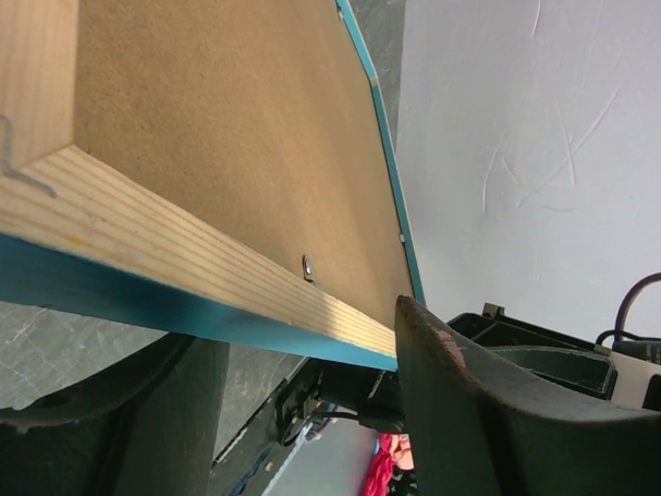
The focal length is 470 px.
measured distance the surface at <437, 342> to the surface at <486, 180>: 66.3 centimetres.
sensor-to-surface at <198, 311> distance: 9.4 centimetres.
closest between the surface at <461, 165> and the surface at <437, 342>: The surface at <437, 342>.
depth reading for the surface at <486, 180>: 71.8 centimetres.
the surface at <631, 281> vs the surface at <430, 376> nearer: The surface at <430, 376>.
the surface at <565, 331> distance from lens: 77.2 centimetres.
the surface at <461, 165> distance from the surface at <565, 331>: 32.4 centimetres.
